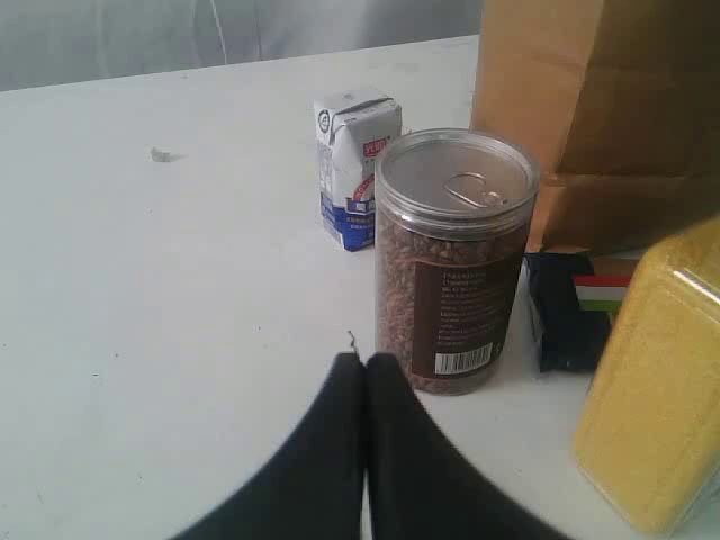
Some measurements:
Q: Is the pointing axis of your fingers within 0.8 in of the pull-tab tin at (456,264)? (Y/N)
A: N.
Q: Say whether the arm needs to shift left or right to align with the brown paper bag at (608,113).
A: Right.
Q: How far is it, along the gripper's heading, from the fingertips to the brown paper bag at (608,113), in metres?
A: 0.210 m.
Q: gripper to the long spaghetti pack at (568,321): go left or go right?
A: Right.
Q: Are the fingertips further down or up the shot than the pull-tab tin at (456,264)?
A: Down.
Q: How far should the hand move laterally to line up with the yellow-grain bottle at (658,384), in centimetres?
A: 10.9 cm right.
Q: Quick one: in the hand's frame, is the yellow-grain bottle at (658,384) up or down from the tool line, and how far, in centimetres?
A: 4.8 cm down.
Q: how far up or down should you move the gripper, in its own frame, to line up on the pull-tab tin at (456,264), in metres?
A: 0.021 m down.
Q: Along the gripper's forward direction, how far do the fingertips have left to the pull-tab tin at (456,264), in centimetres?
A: 12.1 cm.
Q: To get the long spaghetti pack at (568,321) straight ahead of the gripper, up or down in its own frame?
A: Down.
